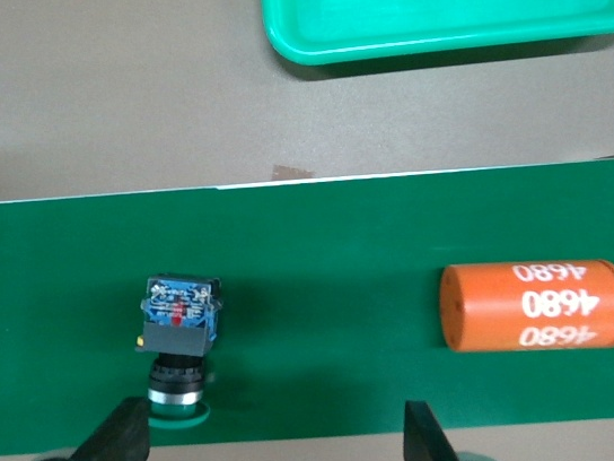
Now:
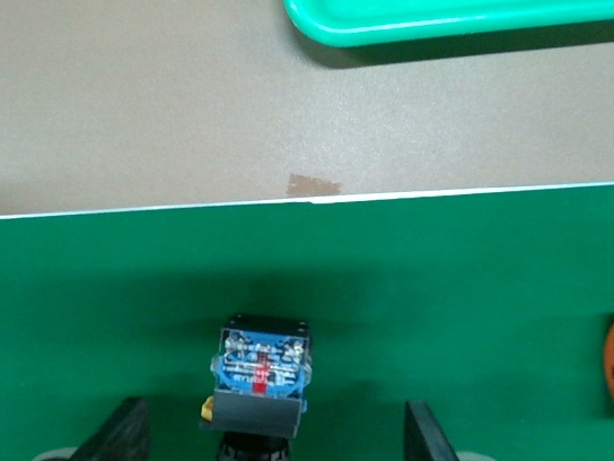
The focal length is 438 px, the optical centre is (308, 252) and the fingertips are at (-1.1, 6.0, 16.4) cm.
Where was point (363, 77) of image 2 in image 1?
[330, 87]
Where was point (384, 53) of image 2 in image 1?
[346, 69]
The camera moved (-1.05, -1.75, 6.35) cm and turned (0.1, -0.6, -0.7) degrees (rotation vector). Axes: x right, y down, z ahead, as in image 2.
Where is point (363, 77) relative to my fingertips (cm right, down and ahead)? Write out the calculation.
In image 1: (330, 87)
Lens distortion: small
With the camera's turn undone = (330, 87) rotated by (-0.1, 0.6, 0.7) degrees = (337, 88)
Shift in x = 337 - 363 = -26 px
Pixels from centre = 337 - 308 = 29 px
Depth = (focal length × move right - pixels from centre × move ahead) / shift = (438 × (-1.05) - 29 × 6.35) / (-26) = (-459.9 - 184.15) / (-26) = -644.05 / (-26) = 24.8 cm
Right of the camera = (x - centre x) × depth / focal length = (363 - 308) × 24.8 / 438 = 3.1 cm
Down from the camera = (y - centre y) × depth / focal length = (77 - 252) × 24.8 / 438 = -9.9 cm
Offset = (right, down, depth) - fingertips = (3.1, -9.9, 24.8) - (-1.1, 6.0, 16.4) = (4.2, -15.9, 8.4) cm
Is that point where the fingertips would close? no
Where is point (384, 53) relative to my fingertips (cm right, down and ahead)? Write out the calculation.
In image 1: (346, 69)
Lens distortion: small
With the camera's turn undone = (346, 69) rotated by (-0.1, 0.6, 0.7) degrees = (353, 70)
Shift in x = 353 - 384 = -31 px
Pixels from centre = 353 - 308 = 45 px
Depth = (focal length × move right - pixels from centre × move ahead) / shift = (438 × (-1.05) - 45 × 6.35) / (-31) = (-459.9 - 285.75) / (-31) = -745.65 / (-31) = 24.1 cm
Right of the camera = (x - centre x) × depth / focal length = (384 - 308) × 24.1 / 438 = 4.2 cm
Down from the camera = (y - centre y) × depth / focal length = (53 - 252) × 24.1 / 438 = -10.9 cm
Offset = (right, down, depth) - fingertips = (4.2, -10.9, 24.1) - (-1.1, 6.0, 16.4) = (5.3, -16.9, 7.7) cm
Is that point where the fingertips would close? no
